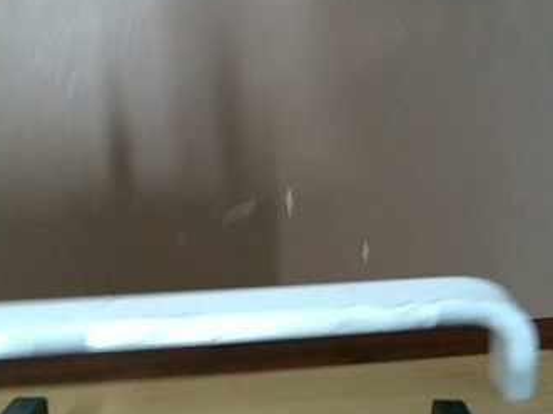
From the viewpoint of this photo, point <493, 65> is 29.2 centimetres away.
Between point <498, 396> and point <318, 99>, the distance is 16.3 centimetres.
Looking at point <233, 226> and point <498, 396>, what sits nearer the lens is point <498, 396>.
The distance from point <102, 244> to point <233, 226> is 6.3 centimetres.
Looking at point <318, 99> and point <323, 409>, what sits nearer the lens is point <323, 409>.
In camera coordinates, point <102, 244> has a depth of 31.4 centimetres.
From point <493, 65> to point <71, 161> it is 19.9 centimetres.
